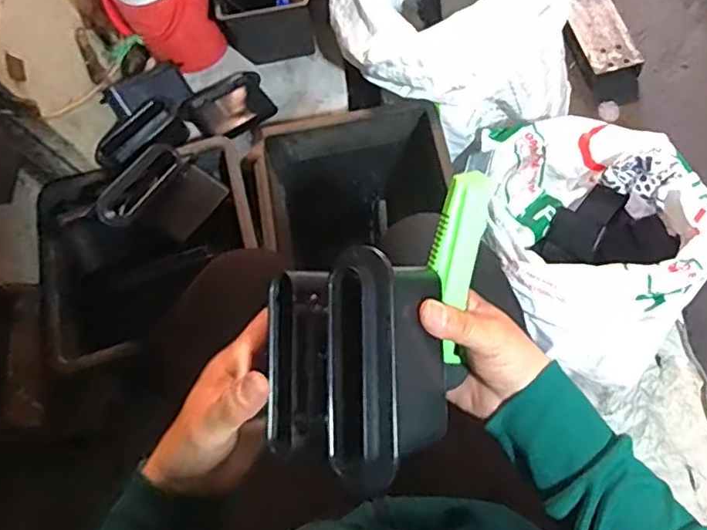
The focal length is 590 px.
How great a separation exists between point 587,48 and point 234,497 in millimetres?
1271

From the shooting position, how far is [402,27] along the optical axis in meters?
0.772

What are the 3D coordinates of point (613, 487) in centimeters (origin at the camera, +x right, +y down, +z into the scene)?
(16.5, 13.9, 36.3)

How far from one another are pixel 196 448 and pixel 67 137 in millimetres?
567

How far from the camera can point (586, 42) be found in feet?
4.314

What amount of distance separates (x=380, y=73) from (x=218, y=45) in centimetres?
30.7

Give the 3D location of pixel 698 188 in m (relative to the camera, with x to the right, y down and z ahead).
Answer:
(0.561, -0.122, 0.862)

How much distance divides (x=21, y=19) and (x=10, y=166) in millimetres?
211

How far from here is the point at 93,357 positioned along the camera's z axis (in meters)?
0.793

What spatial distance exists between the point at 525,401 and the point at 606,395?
79.2 cm

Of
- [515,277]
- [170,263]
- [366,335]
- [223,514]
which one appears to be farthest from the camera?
[515,277]

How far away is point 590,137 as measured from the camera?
0.935 m

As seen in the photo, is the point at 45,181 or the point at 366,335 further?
the point at 45,181

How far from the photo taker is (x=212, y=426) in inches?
14.71

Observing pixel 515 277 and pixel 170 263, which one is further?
pixel 515 277

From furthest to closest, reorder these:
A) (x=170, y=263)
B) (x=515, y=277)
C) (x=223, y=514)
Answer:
(x=515, y=277) > (x=170, y=263) > (x=223, y=514)

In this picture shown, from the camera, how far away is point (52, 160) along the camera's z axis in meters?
0.864

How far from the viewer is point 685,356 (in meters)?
1.108

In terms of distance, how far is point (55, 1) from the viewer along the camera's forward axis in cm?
80.8

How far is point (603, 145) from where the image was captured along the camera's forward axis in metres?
0.928

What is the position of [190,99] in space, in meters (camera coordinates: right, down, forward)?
(-0.237, -0.254, 0.929)

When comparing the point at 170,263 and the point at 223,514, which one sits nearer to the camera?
the point at 223,514

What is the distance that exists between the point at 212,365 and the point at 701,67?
1411mm
